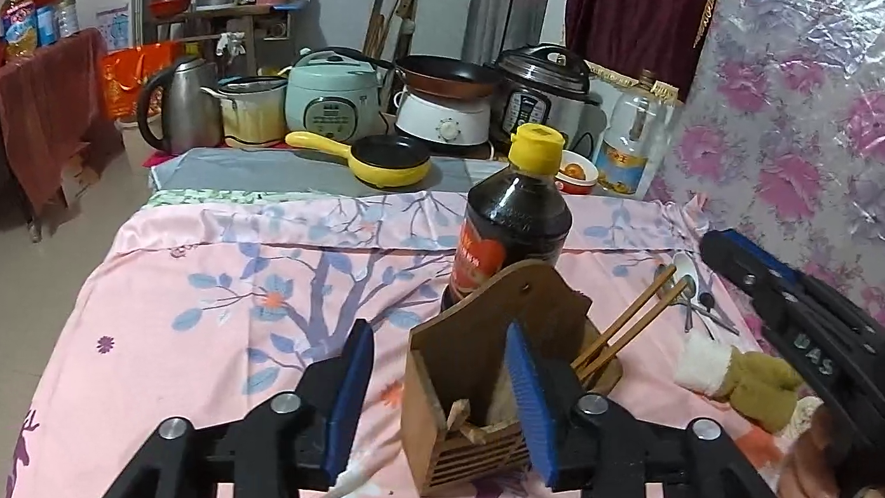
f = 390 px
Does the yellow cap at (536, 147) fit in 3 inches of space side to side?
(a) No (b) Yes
(b) Yes
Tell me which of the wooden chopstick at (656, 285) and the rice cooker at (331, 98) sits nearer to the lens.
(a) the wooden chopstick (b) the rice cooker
(a) the wooden chopstick
